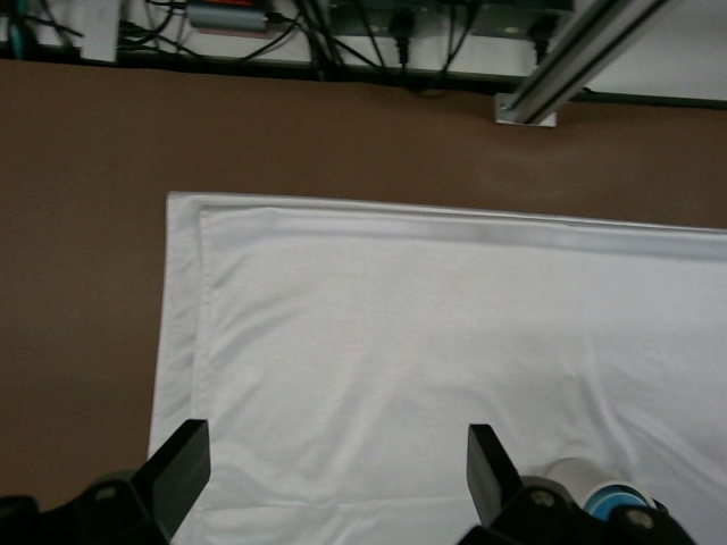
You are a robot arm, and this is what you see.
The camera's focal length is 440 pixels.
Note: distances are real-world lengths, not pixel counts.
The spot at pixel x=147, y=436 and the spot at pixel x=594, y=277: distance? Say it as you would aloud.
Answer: five hundred eighty-two millimetres
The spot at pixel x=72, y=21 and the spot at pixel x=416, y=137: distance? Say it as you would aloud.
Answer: four hundred forty-eight millimetres
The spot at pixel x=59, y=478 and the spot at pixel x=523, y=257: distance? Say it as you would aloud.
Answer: six hundred seven millimetres
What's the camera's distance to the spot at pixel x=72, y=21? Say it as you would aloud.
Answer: five hundred thirty-eight millimetres
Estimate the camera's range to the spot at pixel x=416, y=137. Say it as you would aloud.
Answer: five hundred sixty-three millimetres
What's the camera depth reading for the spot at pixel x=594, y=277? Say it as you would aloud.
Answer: five hundred sixty-seven millimetres
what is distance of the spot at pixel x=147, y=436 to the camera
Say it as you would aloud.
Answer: five hundred six millimetres
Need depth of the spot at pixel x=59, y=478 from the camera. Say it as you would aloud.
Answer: four hundred ninety-four millimetres
